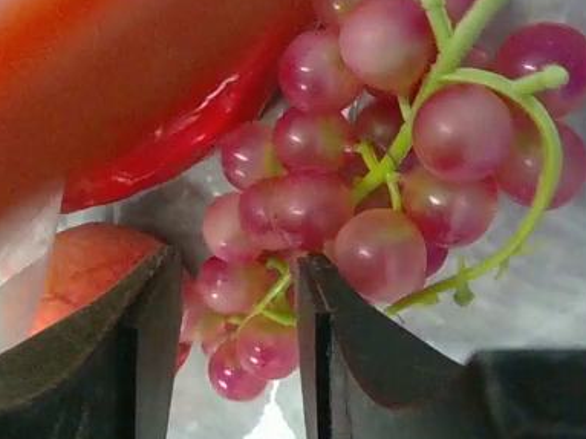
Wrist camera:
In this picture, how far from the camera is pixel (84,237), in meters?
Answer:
Close to 0.226 meters.
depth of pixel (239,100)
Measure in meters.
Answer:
Around 0.178 meters.
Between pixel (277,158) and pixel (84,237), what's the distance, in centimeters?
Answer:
Around 9.5 centimeters, point to point.
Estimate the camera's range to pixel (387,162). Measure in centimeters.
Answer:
Its depth is about 14.4 centimeters.
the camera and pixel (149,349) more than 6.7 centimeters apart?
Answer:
Yep
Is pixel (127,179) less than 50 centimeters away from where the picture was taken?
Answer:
Yep
